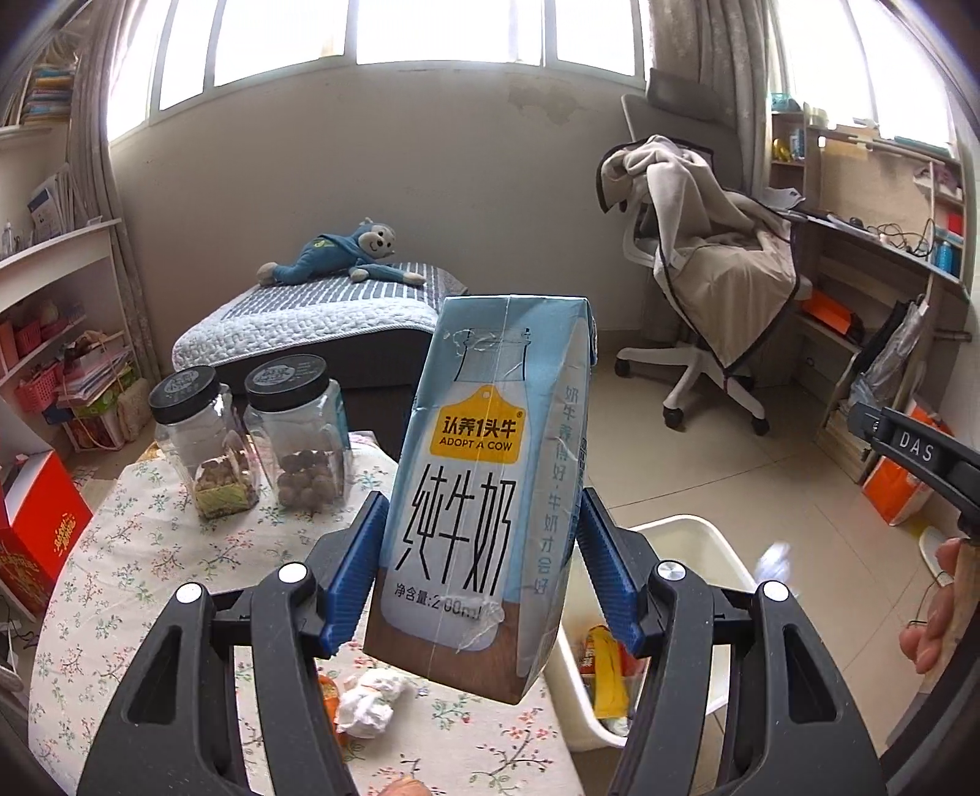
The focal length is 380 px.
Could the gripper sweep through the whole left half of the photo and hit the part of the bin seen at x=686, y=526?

no

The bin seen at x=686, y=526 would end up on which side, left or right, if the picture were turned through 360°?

right

